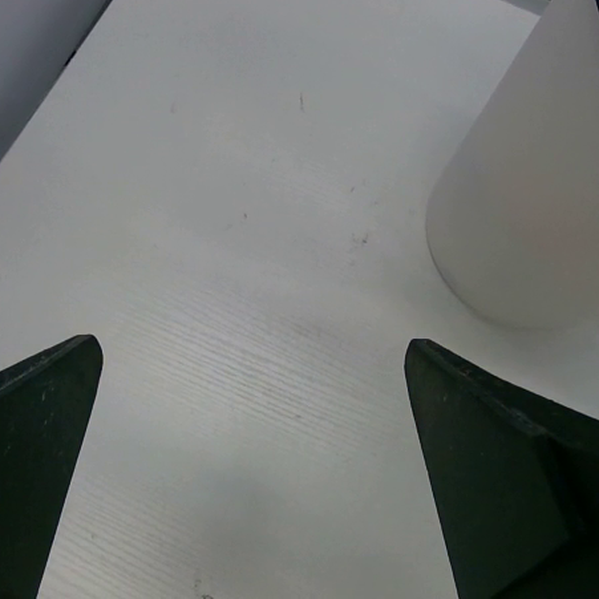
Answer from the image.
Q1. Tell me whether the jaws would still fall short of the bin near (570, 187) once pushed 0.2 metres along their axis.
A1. No

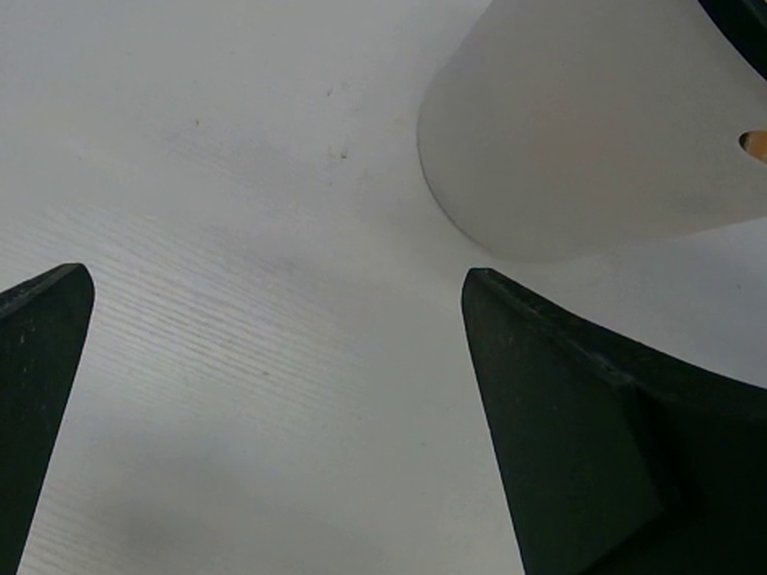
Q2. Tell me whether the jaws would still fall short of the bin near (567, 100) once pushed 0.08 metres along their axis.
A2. Yes

